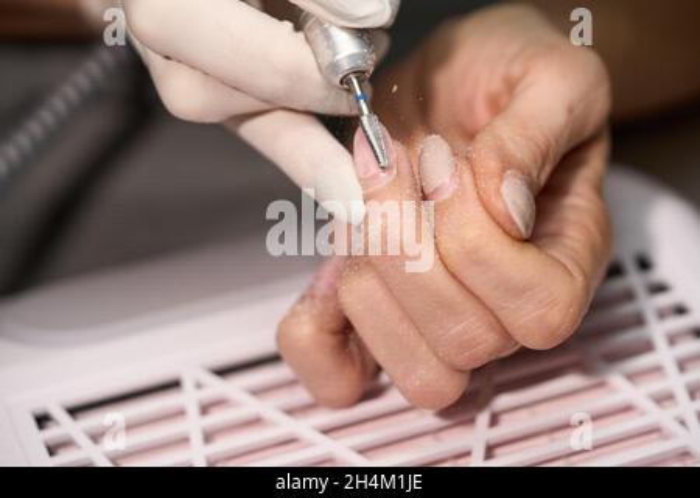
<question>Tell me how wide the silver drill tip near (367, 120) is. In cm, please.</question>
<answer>0.4 centimetres</answer>
